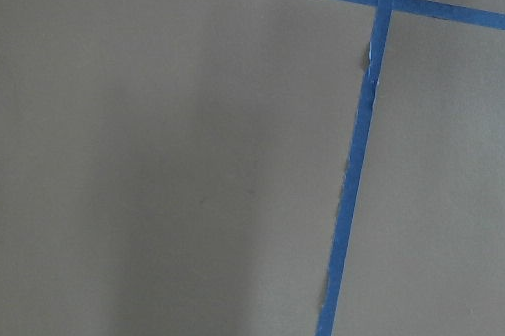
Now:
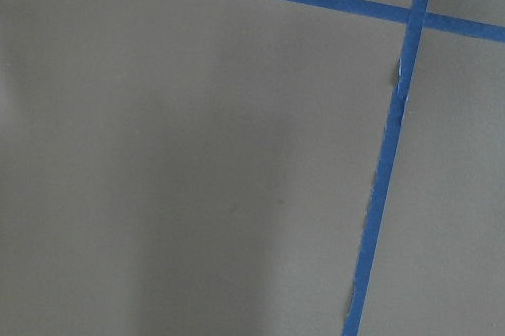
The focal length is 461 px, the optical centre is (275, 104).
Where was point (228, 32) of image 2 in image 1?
[193, 18]
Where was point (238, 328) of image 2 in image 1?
[209, 324]
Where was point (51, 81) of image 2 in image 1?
[9, 71]
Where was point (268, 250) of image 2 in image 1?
[240, 242]
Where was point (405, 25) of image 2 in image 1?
[375, 8]
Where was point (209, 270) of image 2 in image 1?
[178, 265]
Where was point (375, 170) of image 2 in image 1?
[348, 157]
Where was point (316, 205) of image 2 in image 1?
[288, 194]
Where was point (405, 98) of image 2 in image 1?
[376, 82]
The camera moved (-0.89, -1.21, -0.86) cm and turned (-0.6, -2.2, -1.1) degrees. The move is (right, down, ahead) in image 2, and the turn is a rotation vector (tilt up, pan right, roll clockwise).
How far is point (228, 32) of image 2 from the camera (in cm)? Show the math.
Same point in image 1: (193, 18)
Lens distortion: small
With the camera's turn undone = (193, 18) rotated by (0.6, 2.2, 1.1) degrees = (213, 12)
Shift in y = 12 - 32 = -20 px
Pixels from centre = 12 - 104 = -92 px
Depth = (focal length * move down - pixels from centre * move ahead) / shift = (461 * (-1.21) - (-92) * (-0.86)) / (-20) = (-557.81 - 79.12) / (-20) = -636.93 / (-20) = 31.8 cm
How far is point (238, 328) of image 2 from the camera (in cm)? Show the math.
Same point in image 1: (209, 324)
Lens distortion: small
With the camera's turn undone = (209, 324) rotated by (0.6, 2.2, 1.1) degrees = (223, 316)
Shift in x = 223 - 238 = -15 px
Pixels from centre = 223 - 275 = -52 px
Depth = (focal length * move right - pixels from centre * move ahead) / shift = (461 * (-0.89) - (-52) * (-0.86)) / (-15) = (-410.29 - 44.72) / (-15) = -455.01 / (-15) = 30.3 cm
